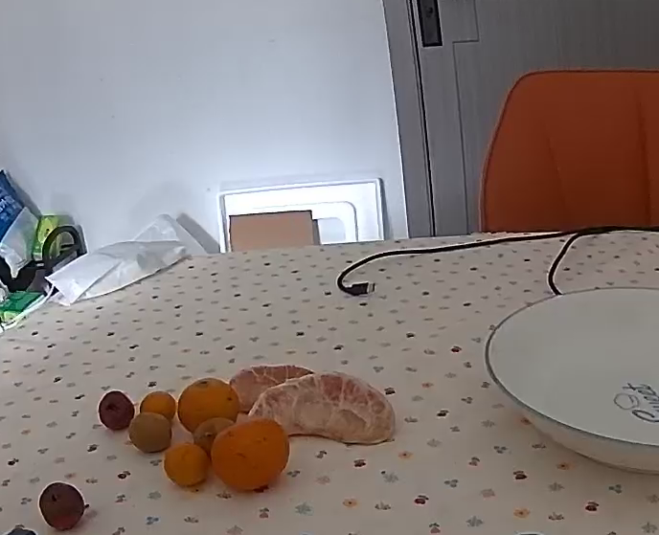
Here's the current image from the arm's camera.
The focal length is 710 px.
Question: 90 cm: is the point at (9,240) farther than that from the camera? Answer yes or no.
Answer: Yes.

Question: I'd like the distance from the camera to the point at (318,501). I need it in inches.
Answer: Roughly 14.3 in.

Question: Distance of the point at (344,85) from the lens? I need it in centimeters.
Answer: Roughly 194.6 cm.

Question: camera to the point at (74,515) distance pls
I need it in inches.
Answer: Roughly 14.0 in.

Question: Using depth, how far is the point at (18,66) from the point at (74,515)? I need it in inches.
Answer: Roughly 79.1 in.

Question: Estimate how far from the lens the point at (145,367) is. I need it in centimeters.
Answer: Roughly 55.0 cm.

